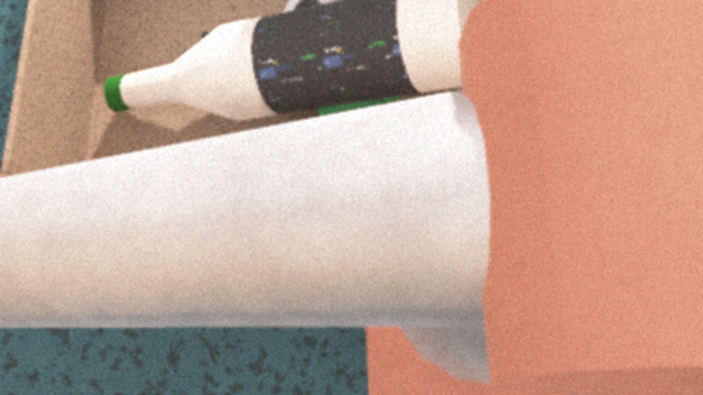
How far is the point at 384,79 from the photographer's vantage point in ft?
2.026

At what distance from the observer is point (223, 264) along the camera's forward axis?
287 millimetres

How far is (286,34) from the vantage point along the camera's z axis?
0.630 meters

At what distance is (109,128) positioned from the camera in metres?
0.739

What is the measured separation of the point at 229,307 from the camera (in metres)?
0.299

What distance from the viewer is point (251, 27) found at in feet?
2.129

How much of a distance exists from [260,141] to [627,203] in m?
0.124

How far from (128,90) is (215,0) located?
118mm

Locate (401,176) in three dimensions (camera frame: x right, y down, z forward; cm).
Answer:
(1.3, -0.6, 25.3)

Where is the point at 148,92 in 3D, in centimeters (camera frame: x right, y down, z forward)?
(-16.4, -8.5, 69.7)

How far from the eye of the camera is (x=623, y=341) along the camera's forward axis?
20.3cm

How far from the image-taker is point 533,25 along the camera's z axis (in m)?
0.230

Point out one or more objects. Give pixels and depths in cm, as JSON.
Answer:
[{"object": "bottle", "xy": [316, 55], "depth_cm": 62.1}]
